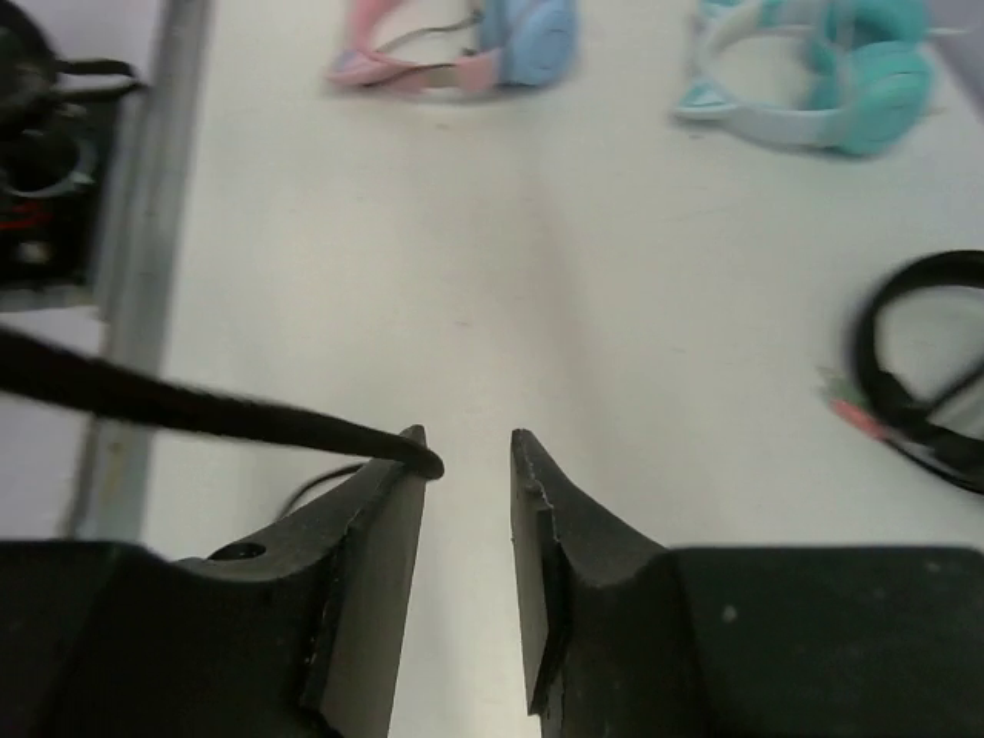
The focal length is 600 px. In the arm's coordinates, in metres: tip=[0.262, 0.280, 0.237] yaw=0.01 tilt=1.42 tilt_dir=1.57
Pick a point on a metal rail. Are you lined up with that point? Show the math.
Metal rail: at (136, 246)
Going straight down, the gripper lands at: (463, 604)
Error right in the picture ≈ -0.254 m
Error up in the picture ≈ 0.253 m
Picture right, in the arm's axes = (cos(yaw), sin(yaw)) = (cos(0.01), sin(0.01)) = (1.000, 0.010)
Picture up, in the arm's axes = (-sin(yaw), cos(yaw)) = (-0.010, 1.000)
Move = error right × picture right + error up × picture up = -0.254 × (1.000, 0.010) + 0.253 × (-0.010, 1.000) = (-0.257, 0.250) m
Target = tip + move = (0.262, 0.280) + (-0.257, 0.250) = (0.005, 0.530) m
Distance to move = √((-0.257)² + 0.250²) = 0.359 m
Lined up (within 0.02 m)? 0.359 ≥ 0.02, so no
